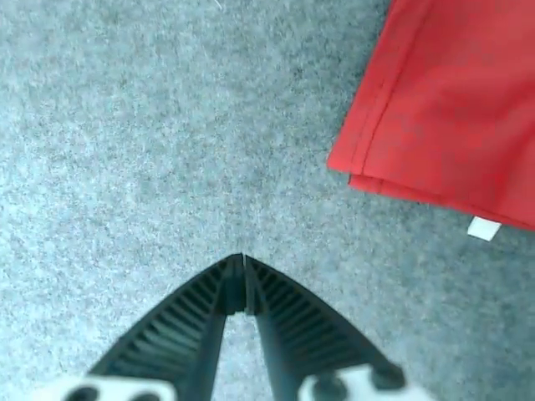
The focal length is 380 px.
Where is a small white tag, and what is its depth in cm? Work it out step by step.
Position in the image: (484, 228)
Endpoints: (469, 225), (495, 233)
Span in the image = √((495 - 469)² + (233 - 225)²) = 27 px
Real span ≈ 1.6 cm
Distance = focal length · real span / span in the image = 380 · 1.6 / 27 = 22.5 cm
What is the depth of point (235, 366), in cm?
25.4
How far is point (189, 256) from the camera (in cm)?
24.3
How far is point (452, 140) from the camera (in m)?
0.211
